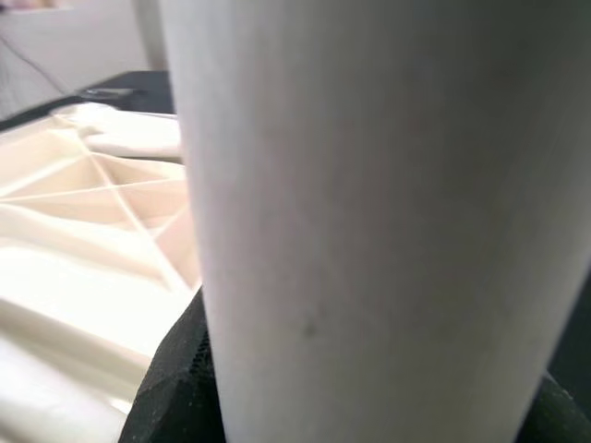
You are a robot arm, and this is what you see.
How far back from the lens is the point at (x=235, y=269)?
6.0 cm
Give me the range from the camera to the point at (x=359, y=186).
5.2 cm
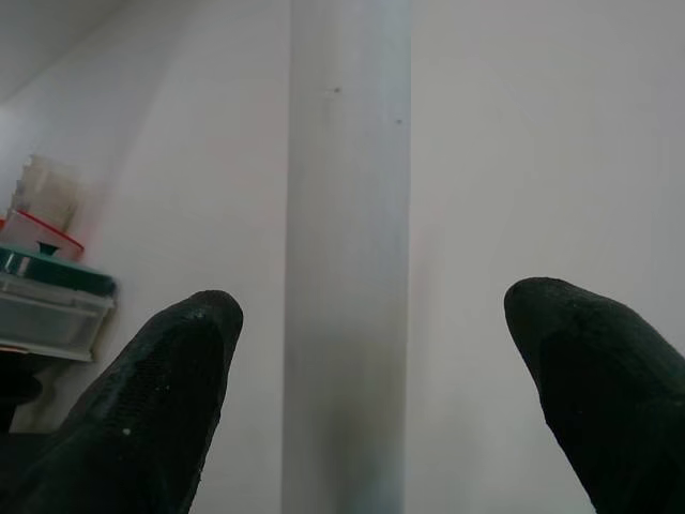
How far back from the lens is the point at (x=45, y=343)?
80.3 cm
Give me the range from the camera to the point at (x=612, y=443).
6.5 cm
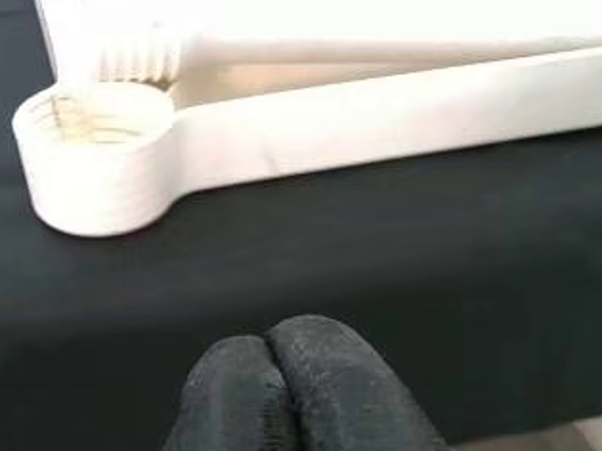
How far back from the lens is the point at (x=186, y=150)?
27.3 cm
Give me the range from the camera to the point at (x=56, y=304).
24.4 cm
